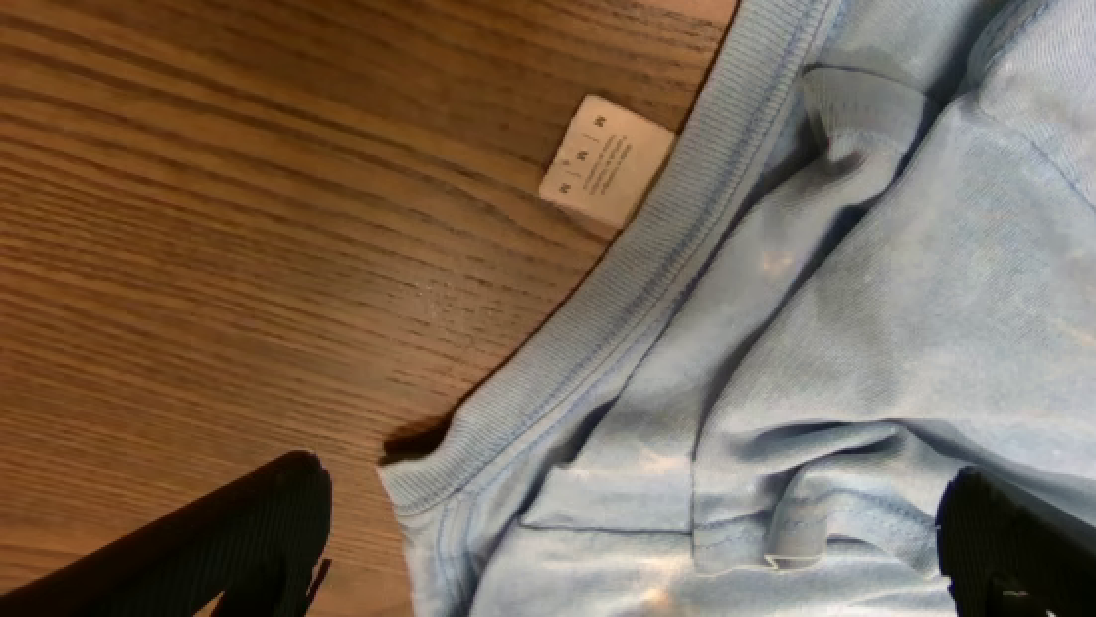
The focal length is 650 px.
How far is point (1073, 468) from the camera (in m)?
0.184
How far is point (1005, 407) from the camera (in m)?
0.163
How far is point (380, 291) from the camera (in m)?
0.163
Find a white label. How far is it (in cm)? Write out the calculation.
Pixel: (617, 146)
Opposite edges: (581, 213), (632, 111)
Size in the image = √((632 - 581)² + (213 - 111)²) = 114 px
Real size ≈ 2.7 cm
Depth = focal length × real size / size in the image = 650 × 2.7 / 114 = 15.4 cm
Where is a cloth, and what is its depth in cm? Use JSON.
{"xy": [929, 279], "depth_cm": 14.5}
